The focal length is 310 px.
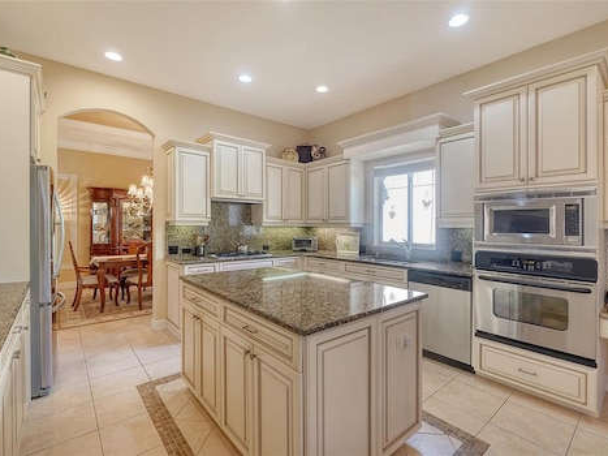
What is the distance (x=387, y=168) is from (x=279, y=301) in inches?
123

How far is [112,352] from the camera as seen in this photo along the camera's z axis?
336 cm

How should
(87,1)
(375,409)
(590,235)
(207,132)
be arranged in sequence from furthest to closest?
(207,132), (87,1), (590,235), (375,409)

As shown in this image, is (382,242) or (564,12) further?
(382,242)

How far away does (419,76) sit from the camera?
3.51m

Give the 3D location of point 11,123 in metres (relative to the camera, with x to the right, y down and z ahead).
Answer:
(-1.95, -0.70, 2.14)

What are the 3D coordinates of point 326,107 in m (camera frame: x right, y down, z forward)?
(0.34, -1.79, 4.58)

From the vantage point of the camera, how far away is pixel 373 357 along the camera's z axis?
1565 millimetres

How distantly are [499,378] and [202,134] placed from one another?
4399 millimetres

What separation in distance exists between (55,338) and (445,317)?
4.32m

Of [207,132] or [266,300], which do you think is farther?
[207,132]

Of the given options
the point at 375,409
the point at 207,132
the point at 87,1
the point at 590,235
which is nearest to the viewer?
the point at 375,409

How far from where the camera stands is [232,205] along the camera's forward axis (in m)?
4.77

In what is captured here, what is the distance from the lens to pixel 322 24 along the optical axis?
2.67m

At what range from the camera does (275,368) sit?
146 centimetres

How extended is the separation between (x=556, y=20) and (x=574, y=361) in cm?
273

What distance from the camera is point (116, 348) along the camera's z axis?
11.4 feet

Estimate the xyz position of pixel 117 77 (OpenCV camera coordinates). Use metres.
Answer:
(-2.20, -1.79, 3.75)

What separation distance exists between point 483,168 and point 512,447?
200 cm

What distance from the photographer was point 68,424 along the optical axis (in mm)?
2184

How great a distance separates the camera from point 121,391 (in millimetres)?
2604

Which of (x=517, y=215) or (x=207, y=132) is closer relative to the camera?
(x=517, y=215)

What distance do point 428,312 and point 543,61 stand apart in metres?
2.61
